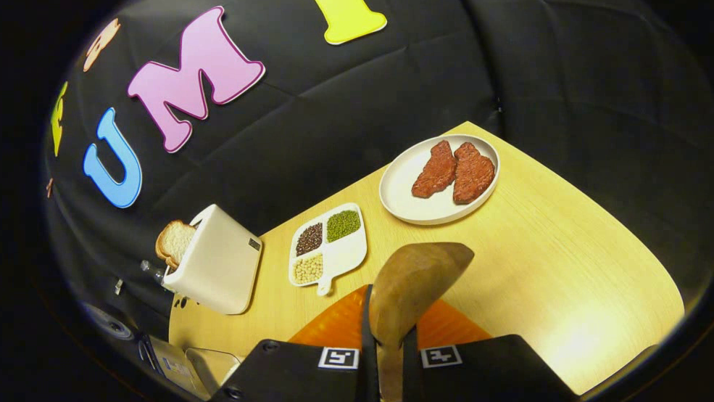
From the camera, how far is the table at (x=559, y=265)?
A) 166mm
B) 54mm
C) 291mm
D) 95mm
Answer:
A)
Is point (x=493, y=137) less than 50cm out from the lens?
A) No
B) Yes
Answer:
B)
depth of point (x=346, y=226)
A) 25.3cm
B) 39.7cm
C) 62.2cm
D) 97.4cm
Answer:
B)
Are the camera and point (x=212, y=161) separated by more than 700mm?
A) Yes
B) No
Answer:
B)
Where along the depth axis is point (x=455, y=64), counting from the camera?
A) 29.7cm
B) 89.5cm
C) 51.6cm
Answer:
C)
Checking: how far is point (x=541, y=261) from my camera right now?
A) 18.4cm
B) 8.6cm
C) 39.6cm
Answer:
A)
